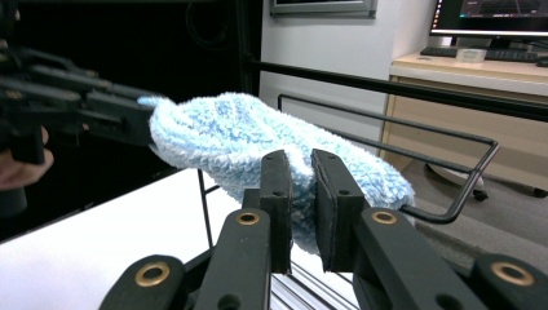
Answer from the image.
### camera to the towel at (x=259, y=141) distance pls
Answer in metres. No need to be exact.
Its depth is about 0.14 metres.

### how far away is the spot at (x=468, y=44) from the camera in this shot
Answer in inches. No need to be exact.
Roughly 58 inches from the viewpoint.

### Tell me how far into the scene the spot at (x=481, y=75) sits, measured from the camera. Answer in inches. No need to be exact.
It's roughly 41 inches from the lens.

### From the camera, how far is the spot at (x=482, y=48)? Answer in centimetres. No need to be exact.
The camera is 141 centimetres from the spot at (x=482, y=48).

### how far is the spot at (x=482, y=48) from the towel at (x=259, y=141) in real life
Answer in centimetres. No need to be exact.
Straight line: 174 centimetres.

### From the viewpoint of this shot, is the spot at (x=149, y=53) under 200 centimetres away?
yes

